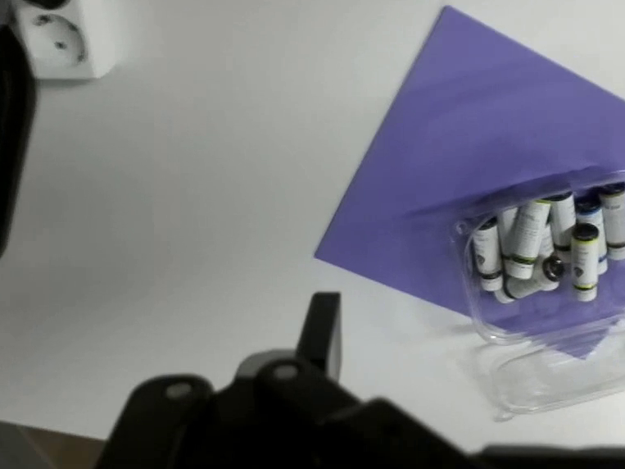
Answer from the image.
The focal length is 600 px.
Need depth of the purple mat near column 456, row 141 from the camera.
Options: 1.009 metres | 0.261 metres | 0.133 metres | 0.513 metres
-> 0.513 metres
distance camera the spot at column 201, row 398
Options: 0.076 metres | 0.109 metres
-> 0.109 metres
Kindly provide the distance between the spot at column 387, row 171 and the purple mat near column 456, row 141.
Options: 0.099 metres | 0.045 metres | 0.067 metres
-> 0.067 metres
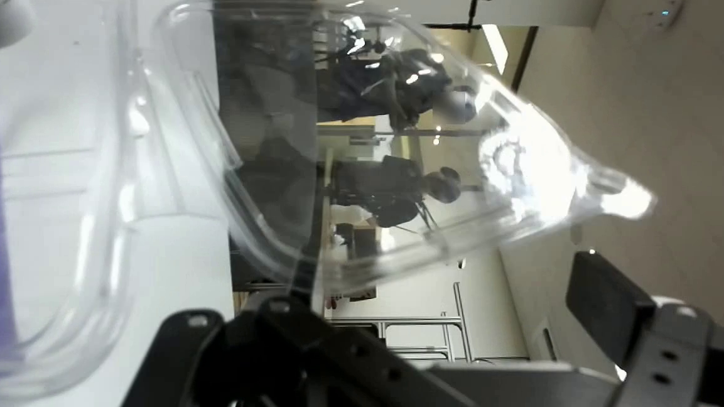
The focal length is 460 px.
Need depth of the spot at column 140, row 161 from the camera.
Options: 0.110 metres | 0.313 metres | 0.220 metres | 0.155 metres
-> 0.313 metres
distance camera the container near column 112, row 279
Options: 0.273 metres | 0.149 metres | 0.499 metres
-> 0.273 metres
Kindly provide the distance between the spot at column 333, row 376 and the container near column 112, row 279.
Options: 0.234 metres | 0.063 metres | 0.121 metres
-> 0.234 metres
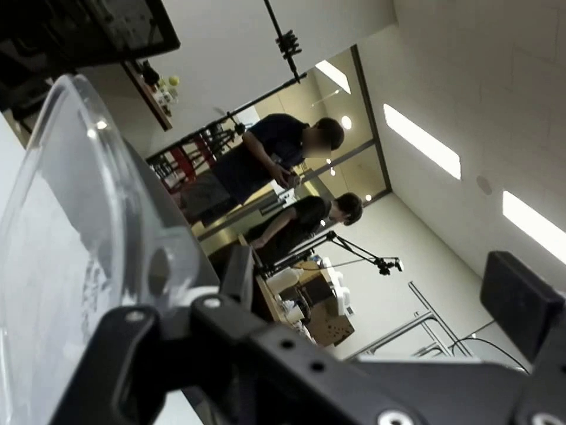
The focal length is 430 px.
Need depth of the spot at column 473, row 396 from the camera.
Options: 0.046 metres | 0.085 metres
-> 0.085 metres
distance camera the spot at column 481, row 212
Options: 11.308 metres | 3.891 metres | 6.633 metres
-> 3.891 metres
Kindly provide the distance between the spot at column 481, row 212 and the spot at column 387, row 114.
Options: 1.429 metres | 0.911 metres
-> 1.429 metres
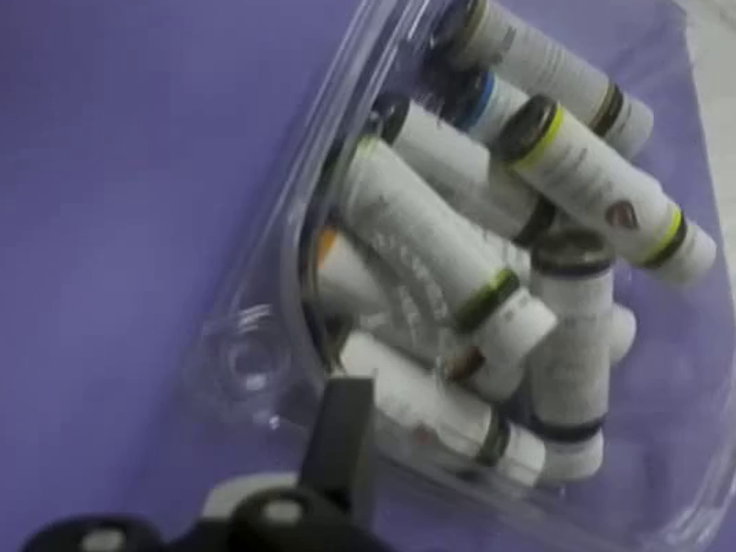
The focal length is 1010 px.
Need depth of the spot at column 536, row 479 from the camera.
Options: 0.298 metres | 0.174 metres | 0.509 metres
-> 0.298 metres
distance camera the spot at column 95, row 278
Options: 0.080 metres | 0.148 metres | 0.274 metres | 0.043 metres
-> 0.274 metres
Kindly provide the distance between the spot at column 350, row 268 and the spot at column 556, row 400.
Options: 0.016 metres | 0.034 metres | 0.074 metres
-> 0.074 metres
